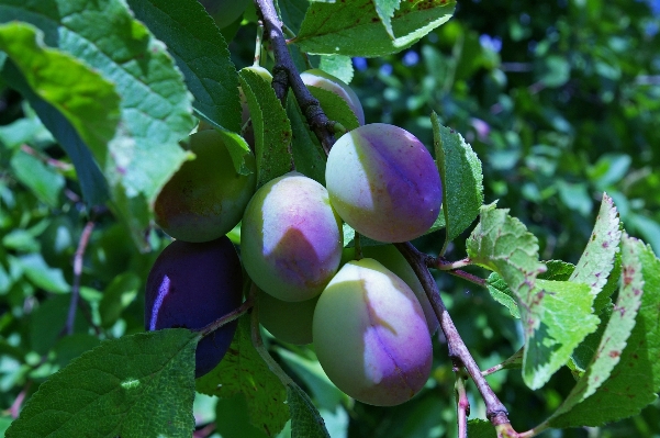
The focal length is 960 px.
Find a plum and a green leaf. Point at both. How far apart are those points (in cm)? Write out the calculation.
Plum: at (372, 335), depth ≈ 28.8 cm
Green leaf: at (622, 350), depth ≈ 27.2 cm
Difference across the image ≈ 7.0 cm
Depth difference = 28.8 - 27.2 = 1.6 cm
Total distance = √(difference across the image² + depth difference²) = √(7.0² + 1.6²) = 7.2 cm
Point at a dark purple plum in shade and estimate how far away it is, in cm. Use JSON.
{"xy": [196, 294], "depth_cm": 31.3}
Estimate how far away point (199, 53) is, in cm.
30.9
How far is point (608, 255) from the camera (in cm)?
29.2
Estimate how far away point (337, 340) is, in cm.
28.9
